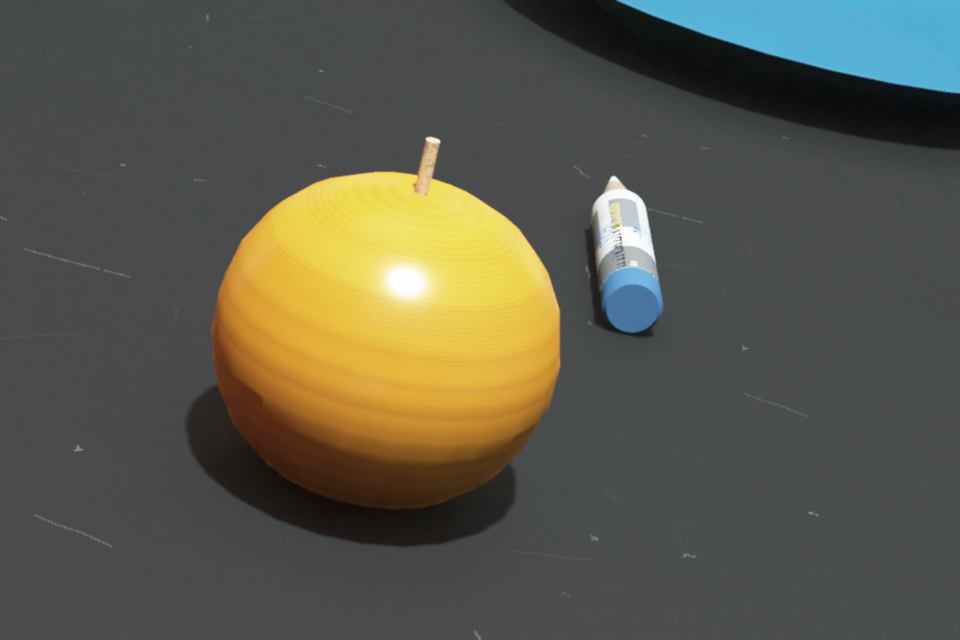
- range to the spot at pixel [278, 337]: 0.37 m
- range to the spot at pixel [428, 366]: 0.36 m
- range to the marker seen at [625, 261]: 0.50 m
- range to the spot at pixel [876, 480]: 0.46 m
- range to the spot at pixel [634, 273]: 0.49 m
